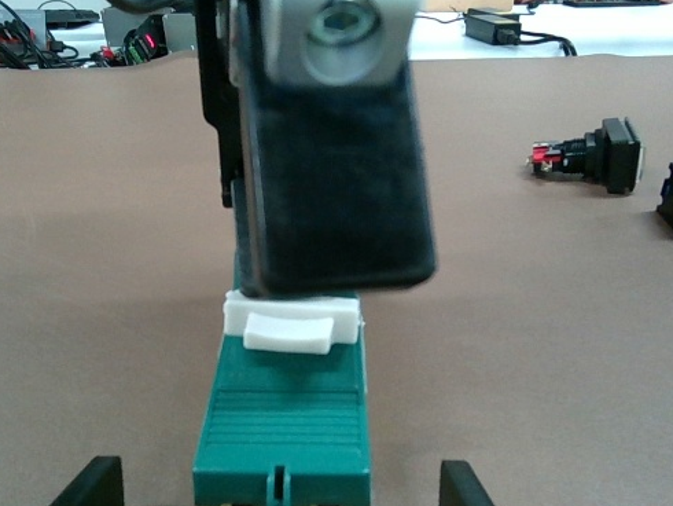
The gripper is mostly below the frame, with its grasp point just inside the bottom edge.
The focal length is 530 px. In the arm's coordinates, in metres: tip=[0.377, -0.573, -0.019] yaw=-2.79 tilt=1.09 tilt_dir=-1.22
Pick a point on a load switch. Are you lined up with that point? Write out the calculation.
Load switch: pixel (283, 435)
Where the gripper would land if it went straight down: (281, 490)
Gap right in the picture ~ 0.003 m
Gap up in the picture ~ -0.012 m (measured in the arm's xy plane; from this camera angle, the point appears above the landing spot)
Picture right, in the arm's axes = (cos(yaw), sin(yaw)) = (cos(-2.79), sin(-2.79)) = (-0.939, -0.344)
Picture up, in the arm's axes = (-sin(yaw), cos(yaw)) = (0.344, -0.939)
Move = gap right * picture right + gap up * picture up = 0.003 * (-0.939, -0.344) + (-0.012) * (0.344, -0.939) = (-0.007, 0.010) m
Target = tip + move = (0.377, -0.573) + (-0.007, 0.010) = (0.370, -0.563) m
Distance to move = sqrt((-0.007)**2 + 0.010**2) = 0.012 m
Lined up (within 0.02 m)? 0.012 < 0.02, so yes
